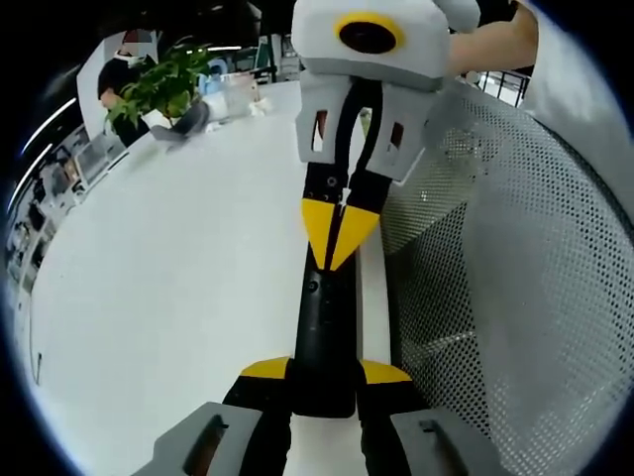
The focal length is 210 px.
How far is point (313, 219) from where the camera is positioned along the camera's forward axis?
0.133 meters

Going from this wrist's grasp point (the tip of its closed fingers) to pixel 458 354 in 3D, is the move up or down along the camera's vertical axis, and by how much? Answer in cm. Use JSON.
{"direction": "down", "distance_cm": 2.5}

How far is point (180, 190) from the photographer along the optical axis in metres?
0.254

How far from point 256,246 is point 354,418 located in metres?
0.163

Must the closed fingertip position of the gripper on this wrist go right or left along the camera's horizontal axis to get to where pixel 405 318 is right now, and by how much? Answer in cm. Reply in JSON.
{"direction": "right", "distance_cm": 7.0}

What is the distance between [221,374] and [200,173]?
1.003ft

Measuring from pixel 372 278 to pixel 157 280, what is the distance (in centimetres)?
21.2

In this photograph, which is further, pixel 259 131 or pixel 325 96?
pixel 259 131

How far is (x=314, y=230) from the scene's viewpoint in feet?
0.448

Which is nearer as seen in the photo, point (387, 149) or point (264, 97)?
point (387, 149)

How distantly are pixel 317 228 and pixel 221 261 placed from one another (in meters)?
0.104

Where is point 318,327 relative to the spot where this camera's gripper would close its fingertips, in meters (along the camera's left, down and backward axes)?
(0.004, -0.003, -0.009)

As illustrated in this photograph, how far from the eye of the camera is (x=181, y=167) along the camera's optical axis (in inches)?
12.04

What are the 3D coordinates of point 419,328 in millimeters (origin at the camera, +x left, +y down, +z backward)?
(-77, 61, -158)

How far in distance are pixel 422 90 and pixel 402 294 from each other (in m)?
0.165

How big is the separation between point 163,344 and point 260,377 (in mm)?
119

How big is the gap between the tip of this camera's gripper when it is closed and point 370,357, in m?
0.037

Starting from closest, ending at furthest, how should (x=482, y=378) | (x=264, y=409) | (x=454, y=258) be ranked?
(x=264, y=409), (x=482, y=378), (x=454, y=258)

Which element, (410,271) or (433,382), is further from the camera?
(410,271)

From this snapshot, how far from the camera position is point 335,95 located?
0.103 meters

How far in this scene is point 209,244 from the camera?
18.9 cm

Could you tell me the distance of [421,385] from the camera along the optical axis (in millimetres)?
129

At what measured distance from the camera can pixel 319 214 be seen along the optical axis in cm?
13.2

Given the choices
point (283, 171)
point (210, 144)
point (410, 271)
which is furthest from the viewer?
point (210, 144)

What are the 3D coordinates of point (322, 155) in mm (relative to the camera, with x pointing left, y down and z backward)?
(4, -62, -119)

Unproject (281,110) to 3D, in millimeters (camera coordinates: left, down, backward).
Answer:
(131, -409, -479)

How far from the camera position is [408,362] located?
0.146 metres
